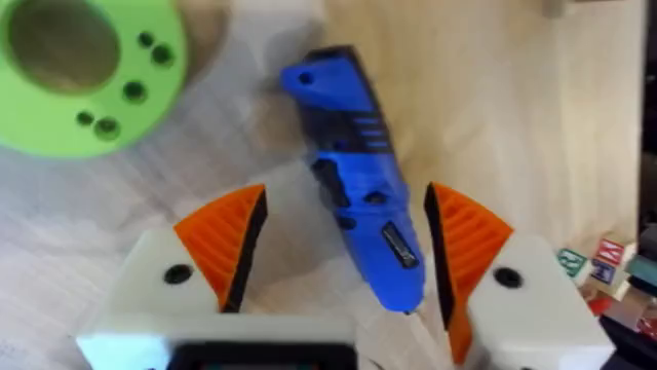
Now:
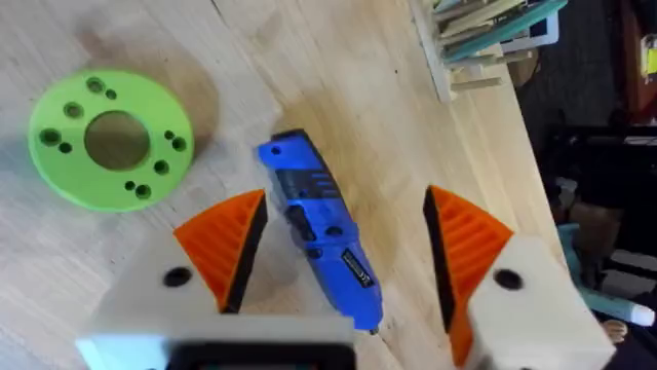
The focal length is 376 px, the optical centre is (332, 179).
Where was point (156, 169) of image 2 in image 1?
[127, 93]
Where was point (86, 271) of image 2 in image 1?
[38, 229]
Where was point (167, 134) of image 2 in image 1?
[144, 37]
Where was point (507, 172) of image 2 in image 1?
[603, 123]
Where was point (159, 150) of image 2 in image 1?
[131, 64]
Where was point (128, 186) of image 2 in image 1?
[83, 120]
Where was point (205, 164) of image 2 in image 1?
[207, 87]
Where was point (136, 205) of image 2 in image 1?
[97, 149]
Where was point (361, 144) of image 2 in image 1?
[430, 73]
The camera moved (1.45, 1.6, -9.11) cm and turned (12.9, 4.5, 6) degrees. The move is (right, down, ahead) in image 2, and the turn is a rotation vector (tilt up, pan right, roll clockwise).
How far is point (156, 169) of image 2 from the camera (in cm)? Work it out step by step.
Match in image 1: (127, 93)
Lens distortion: small
Without the rotation = (127, 93) rotated by (-12.9, -4.5, -6) degrees = (88, 201)
Parallax in x = 88 - 156 = -68 px
Pixels from centre = 88 - 332 = -244 px
Depth = (focal length * move right - pixels from centre * move ahead) / parallax = (376 * 1.45 - (-244) * (-9.11)) / (-68) = (545.2 - 2222.84) / (-68) = -1677.64 / (-68) = 24.7 cm
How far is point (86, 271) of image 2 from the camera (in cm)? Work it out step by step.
Match in image 1: (38, 229)
Lens distortion: small
Without the rotation = (38, 229) rotated by (-12.9, -4.5, -6) degrees = (-24, 364)
Parallax in x = -24 - 86 = -110 px
Pixels from centre = -24 - 332 = -356 px
Depth = (focal length * move right - pixels from centre * move ahead) / parallax = (376 * 1.45 - (-356) * (-9.11)) / (-110) = (545.2 - 3243.16) / (-110) = -2697.96 / (-110) = 24.5 cm
